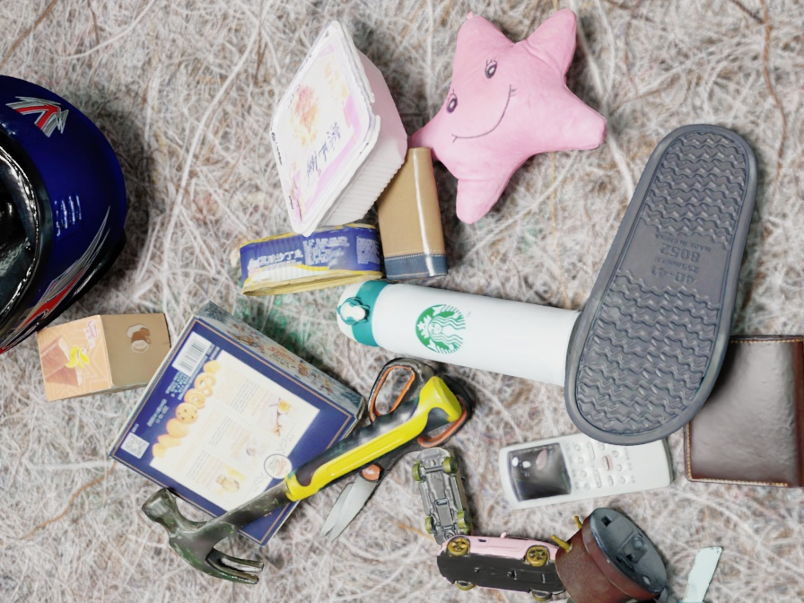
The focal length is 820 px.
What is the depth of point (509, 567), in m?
0.716
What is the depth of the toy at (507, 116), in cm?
71.2
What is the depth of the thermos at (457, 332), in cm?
73.2
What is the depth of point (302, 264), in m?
0.767
